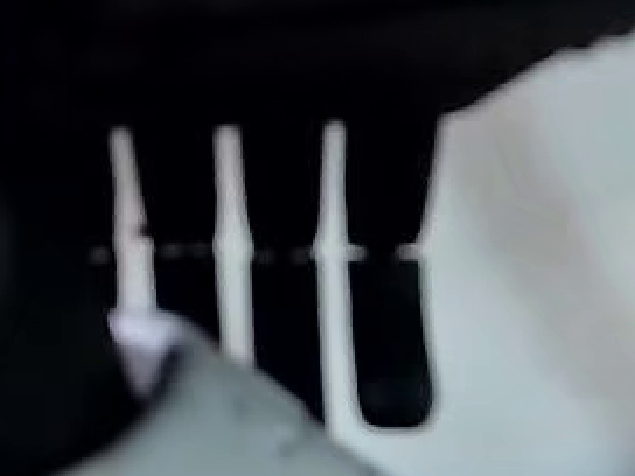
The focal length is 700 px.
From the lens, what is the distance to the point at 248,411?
0.081 m

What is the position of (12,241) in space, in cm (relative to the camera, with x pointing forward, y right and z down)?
(6.2, -2.8, 0.0)

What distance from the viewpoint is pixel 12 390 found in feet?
0.209

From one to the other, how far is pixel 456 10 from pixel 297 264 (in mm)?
64

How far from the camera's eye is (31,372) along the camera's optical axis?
0.213 ft

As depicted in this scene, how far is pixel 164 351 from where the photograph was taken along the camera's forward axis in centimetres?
8.3

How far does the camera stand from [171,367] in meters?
0.081

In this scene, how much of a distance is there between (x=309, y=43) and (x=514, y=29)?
0.018 meters

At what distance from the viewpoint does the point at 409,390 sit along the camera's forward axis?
0.118m

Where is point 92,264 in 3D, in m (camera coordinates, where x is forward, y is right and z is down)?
(0.070, -0.024, 0.003)

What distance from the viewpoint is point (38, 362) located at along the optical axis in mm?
66

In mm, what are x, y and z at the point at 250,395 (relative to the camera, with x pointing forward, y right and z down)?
(84, -8, 19)

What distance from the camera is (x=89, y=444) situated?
0.233 ft

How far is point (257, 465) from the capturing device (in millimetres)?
77
